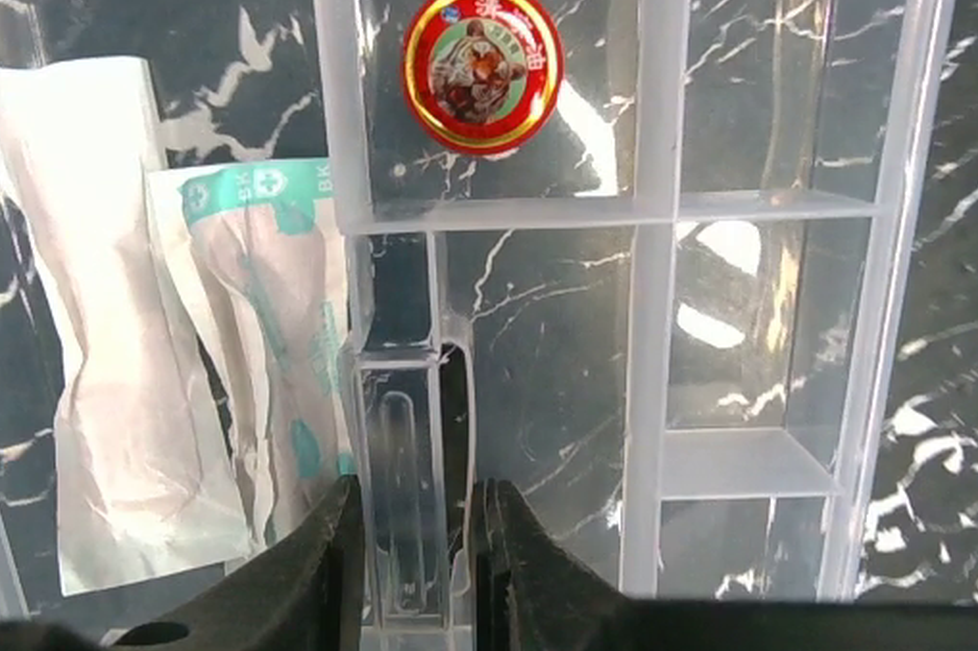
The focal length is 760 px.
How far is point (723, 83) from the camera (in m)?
0.170
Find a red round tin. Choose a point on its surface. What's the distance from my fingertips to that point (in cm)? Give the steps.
Where the fingertips would meet: pixel (425, 491), depth ≈ 14.9 cm
Red round tin: pixel (485, 48), depth ≈ 11.6 cm
Forward = object depth - fingertip depth = 11.6 - 14.9 = -3.3 cm
Right of the fingertips ≈ 1.1 cm
Down from the fingertips ≈ -7.2 cm
Total distance = sqrt(forward^2 + right^2 + down^2) = sqrt((-3.3)^2 + 1.1^2 + (-7.2)^2) = 8.0 cm
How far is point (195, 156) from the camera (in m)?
0.182
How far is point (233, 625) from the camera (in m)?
0.075
